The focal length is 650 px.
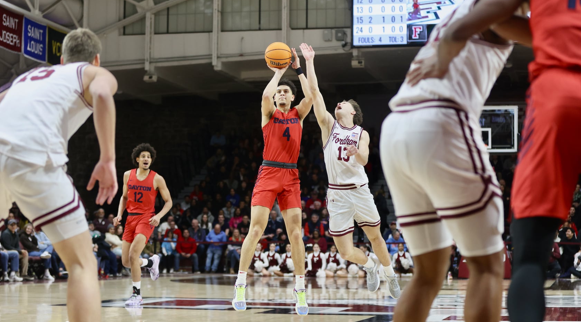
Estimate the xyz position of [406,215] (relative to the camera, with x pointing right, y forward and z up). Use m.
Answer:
(0.48, 2.72, -0.23)

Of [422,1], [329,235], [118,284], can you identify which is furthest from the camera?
[329,235]

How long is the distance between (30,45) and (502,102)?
12.6m

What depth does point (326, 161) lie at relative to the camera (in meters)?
7.60

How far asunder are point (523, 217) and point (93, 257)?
1.94 metres

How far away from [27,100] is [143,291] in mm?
7448

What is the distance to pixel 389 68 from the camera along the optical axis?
63.6 feet

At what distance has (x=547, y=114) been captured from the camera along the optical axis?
2209mm

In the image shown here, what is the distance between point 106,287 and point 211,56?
8.47 metres

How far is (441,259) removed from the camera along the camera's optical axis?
2.74 m

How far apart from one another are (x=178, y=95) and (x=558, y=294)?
668 inches

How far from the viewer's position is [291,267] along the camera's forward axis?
15.5 meters

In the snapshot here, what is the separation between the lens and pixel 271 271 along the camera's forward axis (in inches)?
611

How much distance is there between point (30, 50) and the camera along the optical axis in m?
15.2

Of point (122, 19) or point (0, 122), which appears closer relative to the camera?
point (0, 122)

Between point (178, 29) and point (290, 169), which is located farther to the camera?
point (178, 29)

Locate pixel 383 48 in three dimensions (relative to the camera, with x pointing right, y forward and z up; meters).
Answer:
(2.19, 15.32, 2.65)

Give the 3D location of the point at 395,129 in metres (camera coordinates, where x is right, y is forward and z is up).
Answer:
(0.41, 2.57, 0.12)

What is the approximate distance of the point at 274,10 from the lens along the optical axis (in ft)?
57.6

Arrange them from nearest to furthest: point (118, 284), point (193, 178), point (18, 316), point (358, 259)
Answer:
1. point (18, 316)
2. point (358, 259)
3. point (118, 284)
4. point (193, 178)

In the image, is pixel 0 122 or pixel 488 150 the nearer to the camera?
pixel 0 122

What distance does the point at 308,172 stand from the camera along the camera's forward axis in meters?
20.3

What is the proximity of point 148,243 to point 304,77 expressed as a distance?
10941mm
